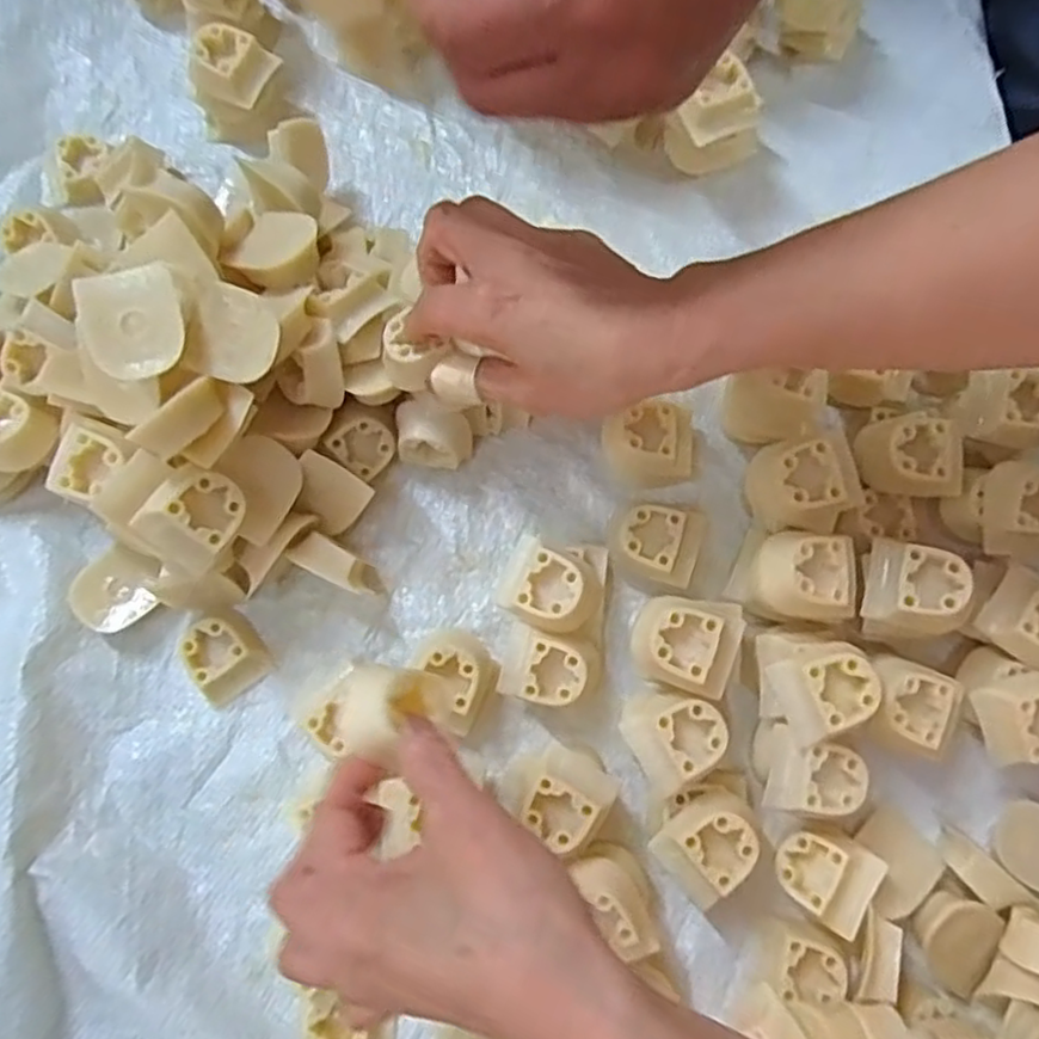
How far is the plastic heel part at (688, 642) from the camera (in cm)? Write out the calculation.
Endpoints: (634, 621), (737, 657)
Physical span: about 4.9 cm
Span in pixels = sqrt((737 - 634)^2 + (657 - 621)^2) = 109 px
Focal length: about 800 px
Distance from the camera = focal length * physical span / span in pixels = 800 * 4.9 / 109 = 36.0 cm
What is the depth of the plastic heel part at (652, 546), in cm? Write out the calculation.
Endpoints: (612, 532), (699, 552)
Physical span: about 4.6 cm
Span in pixels = sqrt((699 - 612)^2 + (552 - 532)^2) = 89 px
Distance from the camera = focal length * physical span / span in pixels = 800 * 4.6 / 89 = 41.3 cm
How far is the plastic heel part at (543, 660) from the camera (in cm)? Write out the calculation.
Endpoints: (504, 658), (597, 682)
Physical span: about 4.8 cm
Span in pixels = sqrt((597 - 504)^2 + (682 - 658)^2) = 96 px
Distance from the camera = focal length * physical span / span in pixels = 800 * 4.8 / 96 = 40.0 cm
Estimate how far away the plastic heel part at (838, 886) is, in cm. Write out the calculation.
Endpoints: (776, 852), (872, 899)
Physical span: about 5.0 cm
Span in pixels = sqrt((872 - 776)^2 + (899 - 852)^2) = 107 px
Distance from the camera = focal length * physical span / span in pixels = 800 * 5.0 / 107 = 37.4 cm
